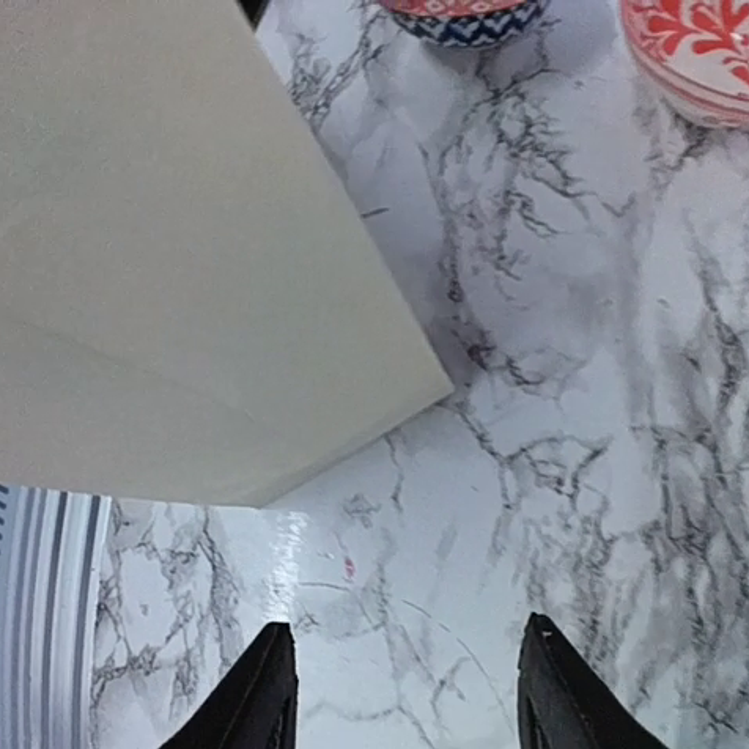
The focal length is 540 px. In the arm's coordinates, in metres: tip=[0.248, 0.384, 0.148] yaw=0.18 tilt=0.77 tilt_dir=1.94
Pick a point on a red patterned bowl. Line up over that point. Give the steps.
Red patterned bowl: pixel (734, 63)
Spot straight below the gripper: (464, 585)
Offset right in the picture ≈ 0.183 m
Offset up in the picture ≈ 0.266 m
Picture right, in the arm's axes = (cos(yaw), sin(yaw)) = (cos(0.18), sin(0.18)) = (0.984, 0.179)
Picture up, in the arm's axes = (-sin(yaw), cos(yaw)) = (-0.179, 0.984)
Move = offset right × picture right + offset up × picture up = 0.183 × (0.984, 0.179) + 0.266 × (-0.179, 0.984) = (0.132, 0.295) m
New position = tip + move = (0.248, 0.384) + (0.132, 0.295) = (0.380, 0.679) m
Distance to move = √(0.132² + 0.295²) = 0.323 m
Lined up already (within 0.02 m)? 0.323 ≥ 0.02, so no
